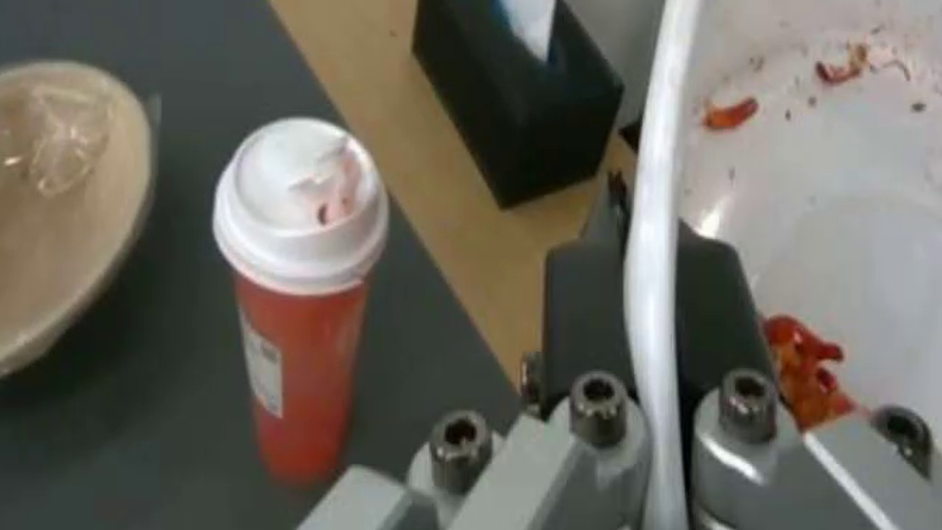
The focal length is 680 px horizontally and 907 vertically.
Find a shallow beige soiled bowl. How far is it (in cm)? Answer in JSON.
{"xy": [20, 169], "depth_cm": 49.3}
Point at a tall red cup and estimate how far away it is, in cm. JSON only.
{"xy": [301, 201], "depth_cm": 35.0}
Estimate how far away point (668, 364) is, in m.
0.10
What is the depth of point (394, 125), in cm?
68.8
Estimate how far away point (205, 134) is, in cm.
60.7
